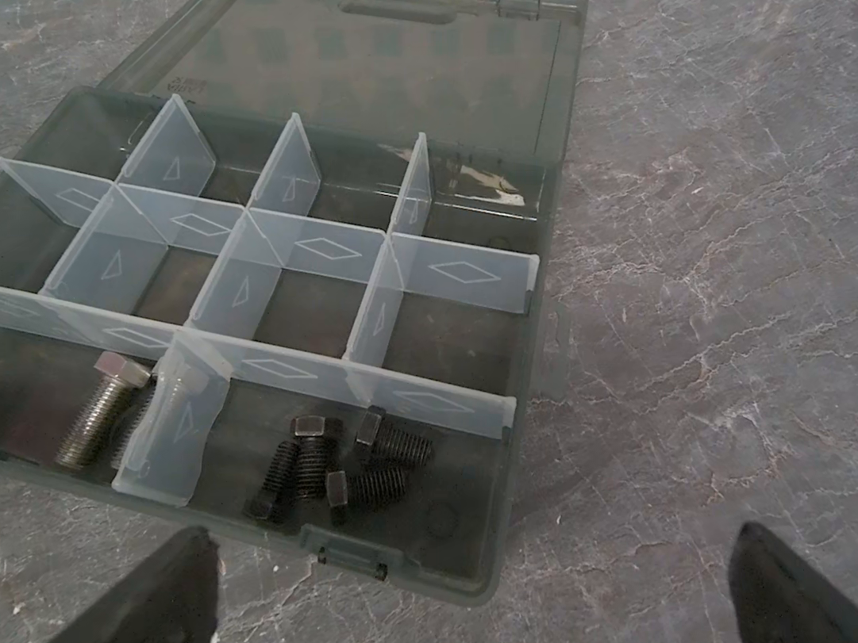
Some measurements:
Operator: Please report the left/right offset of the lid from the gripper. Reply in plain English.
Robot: Roughly 6.4 centimetres to the left for the lid.
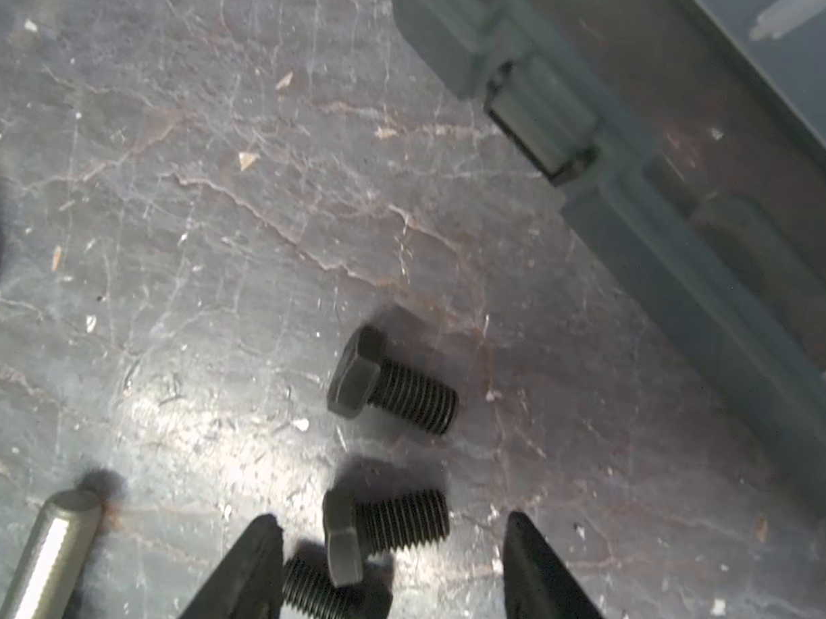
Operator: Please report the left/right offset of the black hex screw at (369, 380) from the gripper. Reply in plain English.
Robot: Roughly 0.4 centimetres to the left for the black hex screw at (369, 380).
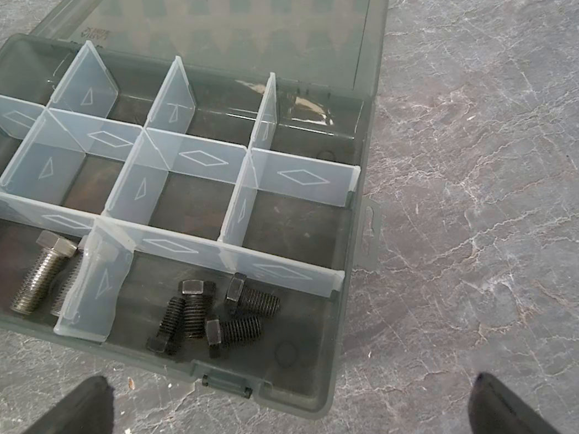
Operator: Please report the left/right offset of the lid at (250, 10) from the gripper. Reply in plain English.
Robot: Roughly 3.7 centimetres to the left for the lid.
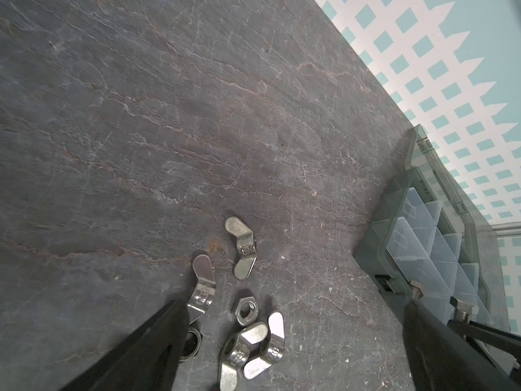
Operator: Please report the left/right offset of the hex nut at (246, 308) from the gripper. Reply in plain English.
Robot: Roughly 4.2 centimetres to the left for the hex nut at (246, 308).
